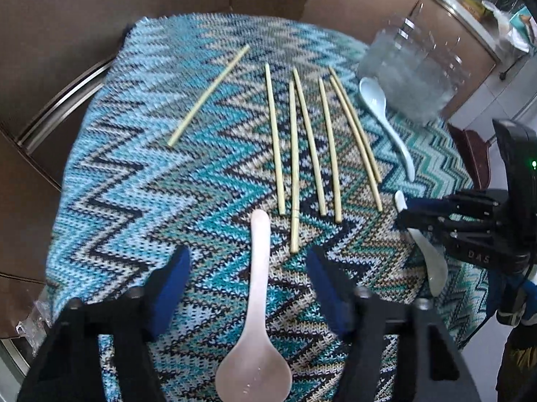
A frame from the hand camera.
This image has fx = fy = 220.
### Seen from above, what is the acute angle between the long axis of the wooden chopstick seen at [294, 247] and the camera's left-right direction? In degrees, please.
About 87 deg

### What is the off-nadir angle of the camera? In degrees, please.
About 26 deg

